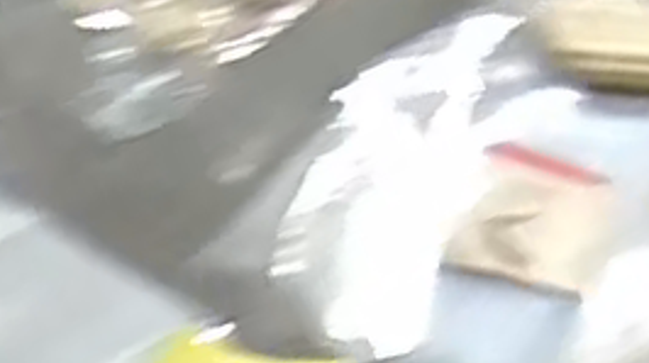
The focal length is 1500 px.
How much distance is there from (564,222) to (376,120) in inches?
5.37

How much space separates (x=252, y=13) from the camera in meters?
1.067

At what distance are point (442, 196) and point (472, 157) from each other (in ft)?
0.170

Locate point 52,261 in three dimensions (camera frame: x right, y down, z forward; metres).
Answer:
(-0.160, 0.047, 0.881)

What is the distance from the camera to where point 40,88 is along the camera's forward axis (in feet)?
3.534

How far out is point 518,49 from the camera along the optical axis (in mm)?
1105

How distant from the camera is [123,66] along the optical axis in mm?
1038

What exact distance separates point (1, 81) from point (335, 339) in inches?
14.93

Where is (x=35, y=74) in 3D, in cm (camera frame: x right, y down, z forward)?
(-20.9, -7.8, 108.2)

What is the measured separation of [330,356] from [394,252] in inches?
3.38

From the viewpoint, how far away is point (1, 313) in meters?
0.853

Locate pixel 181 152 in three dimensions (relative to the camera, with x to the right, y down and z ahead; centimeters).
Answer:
(-9.8, -2.0, 103.0)

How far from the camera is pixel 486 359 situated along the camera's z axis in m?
0.834

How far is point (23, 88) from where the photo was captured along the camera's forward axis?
3.536 feet

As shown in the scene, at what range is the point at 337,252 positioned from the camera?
2.831 ft

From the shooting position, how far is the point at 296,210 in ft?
2.987

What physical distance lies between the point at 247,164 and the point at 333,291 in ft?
0.685
